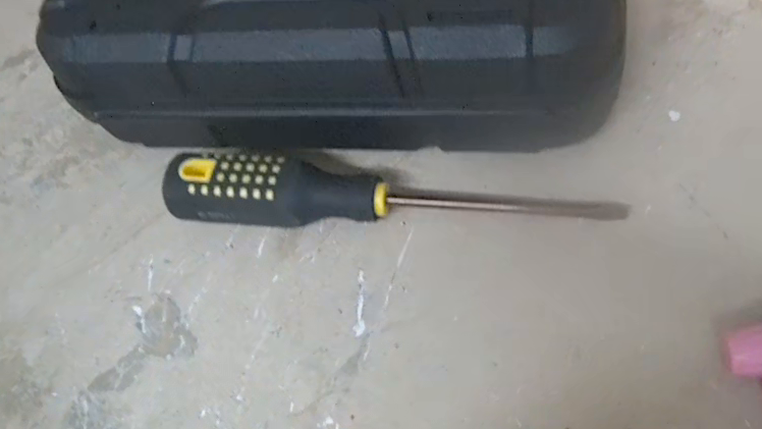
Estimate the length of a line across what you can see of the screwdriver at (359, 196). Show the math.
Real size ~ 18.8 cm
Opposite edges: (163, 181), (621, 218)
Apparent size = sqrt((621 - 163)**2 + (218 - 181)**2) = 459 px
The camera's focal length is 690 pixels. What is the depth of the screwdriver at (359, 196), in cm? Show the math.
Distance from the camera = focal length * real size / apparent size = 690 * 18.8 / 459 = 28.3 cm
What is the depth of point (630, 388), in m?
0.238
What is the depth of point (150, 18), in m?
0.276
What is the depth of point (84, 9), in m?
0.287
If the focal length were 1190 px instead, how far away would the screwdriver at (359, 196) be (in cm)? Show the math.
Distance from the camera = focal length * real size / apparent size = 1190 * 18.8 / 459 = 48.7 cm
